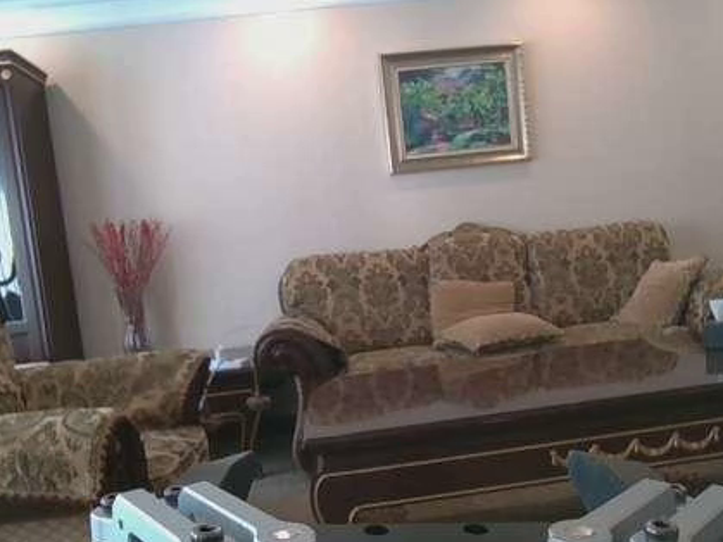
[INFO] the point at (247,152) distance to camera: 3.83 m
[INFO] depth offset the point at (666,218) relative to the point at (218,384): 0.96 m
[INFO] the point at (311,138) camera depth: 3.85 m
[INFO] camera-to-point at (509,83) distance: 3.88 m
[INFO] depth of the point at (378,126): 3.87 m
